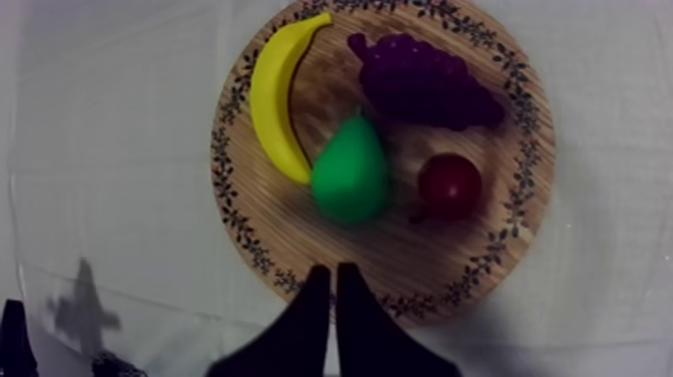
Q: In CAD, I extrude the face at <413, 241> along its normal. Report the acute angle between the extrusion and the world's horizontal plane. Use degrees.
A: 86°
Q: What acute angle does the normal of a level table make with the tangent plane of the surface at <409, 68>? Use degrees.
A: 83°
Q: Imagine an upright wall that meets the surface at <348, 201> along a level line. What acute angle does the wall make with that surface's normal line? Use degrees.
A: 19°
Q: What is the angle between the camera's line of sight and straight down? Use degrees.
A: 18°
